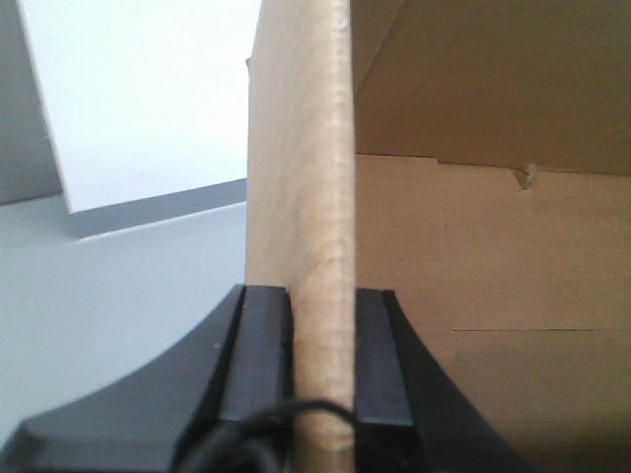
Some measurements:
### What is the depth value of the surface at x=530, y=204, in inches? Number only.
15.8

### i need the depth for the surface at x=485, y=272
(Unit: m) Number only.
0.372

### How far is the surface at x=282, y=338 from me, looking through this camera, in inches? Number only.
3.6

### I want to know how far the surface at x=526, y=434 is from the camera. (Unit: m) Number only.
0.334

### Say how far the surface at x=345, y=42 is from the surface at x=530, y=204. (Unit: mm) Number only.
345

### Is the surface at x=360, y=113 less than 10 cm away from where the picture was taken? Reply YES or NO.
NO.

